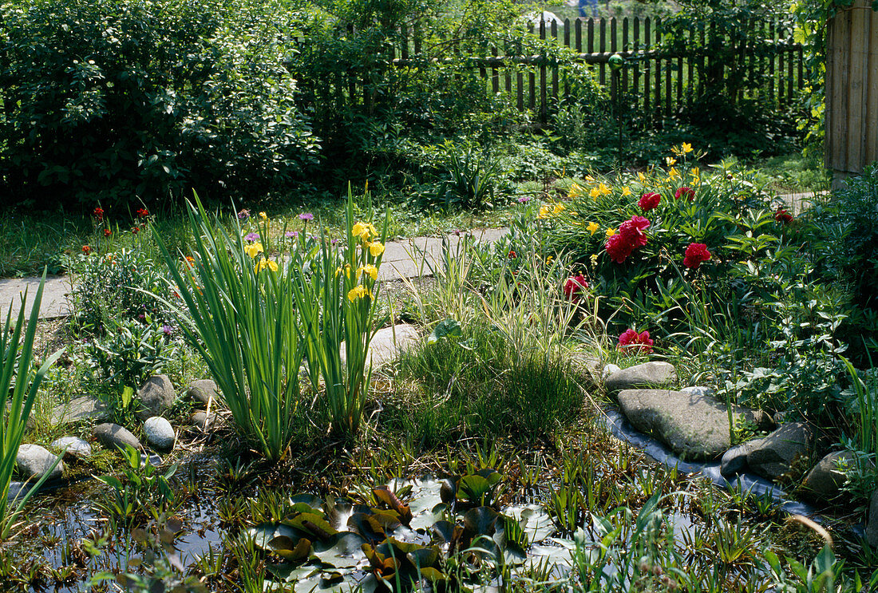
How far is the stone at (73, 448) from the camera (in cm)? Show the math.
Edge pixels: (52, 442), (90, 455)
True span ≈ 15.2 cm
Span in pixels = √((90 - 52)² + (455 - 442)²) = 40 px
Focal length ≈ 720 px
Depth = focal length · true span / span in pixels = 720 · 15.2 / 40 = 273.6 cm
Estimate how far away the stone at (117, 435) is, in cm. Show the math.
Edge pixels: (94, 435), (136, 437)
True span ≈ 16.0 cm
Span in pixels = √((136 - 94)² + (437 - 435)²) = 42 px
Depth = focal length · true span / span in pixels = 720 · 16.0 / 42 = 274.3 cm
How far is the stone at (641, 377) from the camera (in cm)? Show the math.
Edge pixels: (605, 380), (677, 376)
True span ≈ 30.4 cm
Span in pixels = √((677 - 605)² + (380 - 376)²) = 72 px
Depth = focal length · true span / span in pixels = 720 · 30.4 / 72 = 304.0 cm
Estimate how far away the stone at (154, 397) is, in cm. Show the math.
Edge pixels: (155, 374), (155, 416)
True span ≈ 17.0 cm
Span in pixels = 416 - 374 = 42 px
Depth = focal length · true span / span in pixels = 720 · 17.0 / 42 = 291.4 cm
